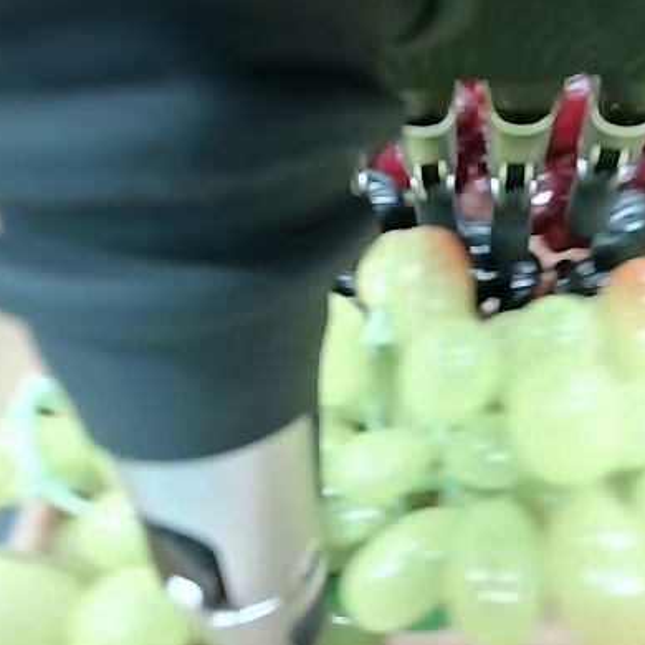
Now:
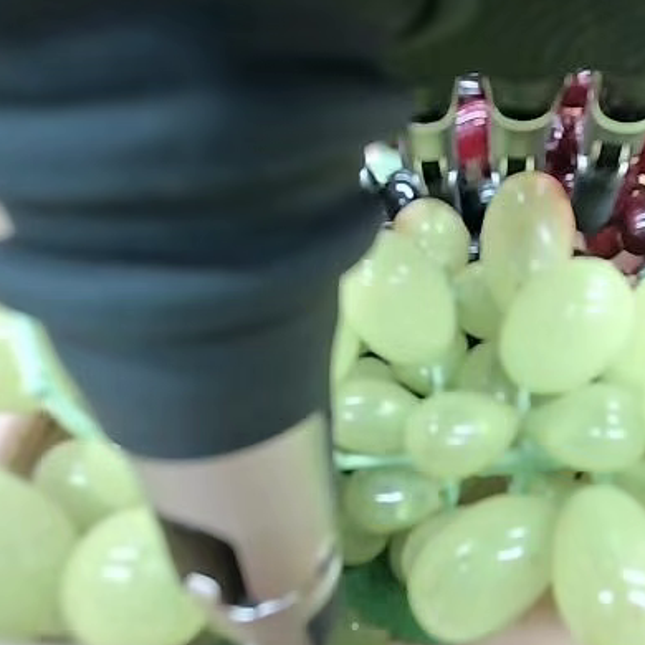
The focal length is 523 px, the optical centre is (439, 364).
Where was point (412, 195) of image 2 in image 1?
hidden
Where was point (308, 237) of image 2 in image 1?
on the gripper
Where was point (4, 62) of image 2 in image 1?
on the gripper
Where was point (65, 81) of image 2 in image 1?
on the gripper
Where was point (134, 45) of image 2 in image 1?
on the gripper
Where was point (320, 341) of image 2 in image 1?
on the gripper
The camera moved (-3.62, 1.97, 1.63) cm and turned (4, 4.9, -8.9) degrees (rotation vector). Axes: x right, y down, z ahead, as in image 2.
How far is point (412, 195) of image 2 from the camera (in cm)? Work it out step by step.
Match in image 1: hidden, so can't triangulate
Estimated depth ≈ 18.4 cm
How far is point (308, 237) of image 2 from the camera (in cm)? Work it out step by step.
Match in image 1: it moves with the camera, so can't triangulate
Estimated depth ≈ 5.3 cm
